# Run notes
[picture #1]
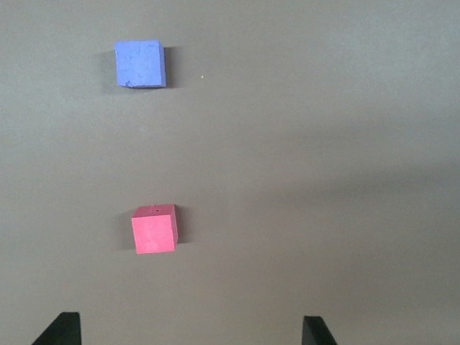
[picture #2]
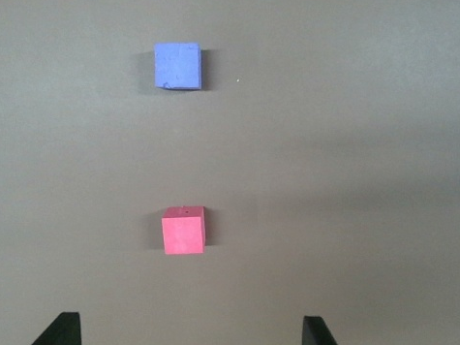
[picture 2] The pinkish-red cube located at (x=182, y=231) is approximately 0.07 meters in width.
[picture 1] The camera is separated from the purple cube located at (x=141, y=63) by 0.51 meters.
